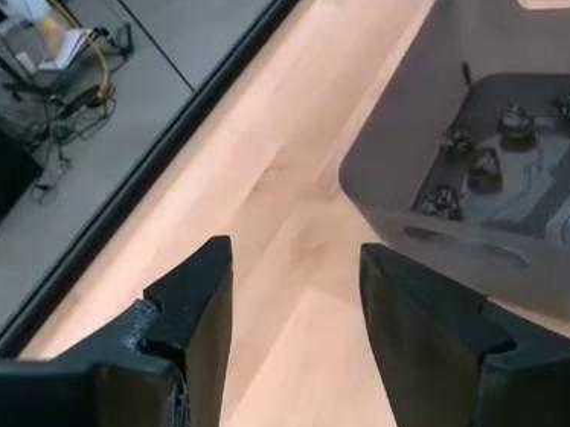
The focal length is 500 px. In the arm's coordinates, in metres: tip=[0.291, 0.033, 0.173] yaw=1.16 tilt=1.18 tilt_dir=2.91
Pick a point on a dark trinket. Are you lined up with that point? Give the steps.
Dark trinket: pixel (485, 179)
Going straight down, the gripper lands: below the picture
Gap right in the picture: about 0.081 m
Gap up in the picture: about 0.159 m
Picture right, in the arm's axes = (cos(yaw), sin(yaw)) = (cos(1.16), sin(1.16)) = (0.399, 0.917)
Picture up, in the arm's axes = (-sin(yaw), cos(yaw)) = (-0.917, 0.399)
Move = gap right * picture right + gap up * picture up = 0.081 * (0.399, 0.917) + 0.159 * (-0.917, 0.399) = (-0.113, 0.138) m
Target = tip + move = (0.291, 0.033) + (-0.113, 0.138) = (0.178, 0.171) m
Distance to move = sqrt((-0.113)^2 + 0.138^2) = 0.178 m
Lined up (within 0.02 m)? 0.178 >= 0.02, so no
